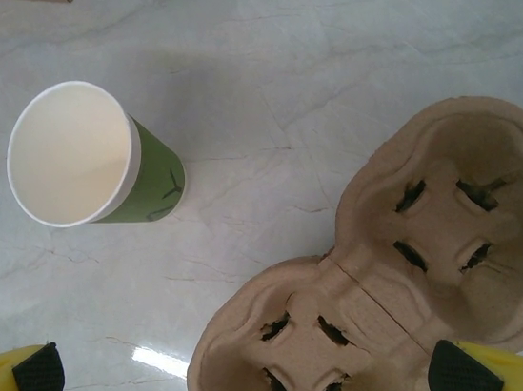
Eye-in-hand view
Operator: If objects are stored in an array ordered by image column, with index 0 at the left, which gets the last index: the lidless green cup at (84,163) or the brown pulp cup carrier?
Robot: the brown pulp cup carrier
Operator: After the wrist spins the camera half a turn around its viewing axis, where would the lidless green cup be relative to the brown pulp cup carrier: left or right?
Robot: right
Operator: Does a band rising from the image's bottom edge touch the brown pulp cup carrier before it touches the lidless green cup?
Robot: yes
Operator: If the picture loses rows of pixels from its bottom, does the brown pulp cup carrier outlast the lidless green cup?
Robot: no
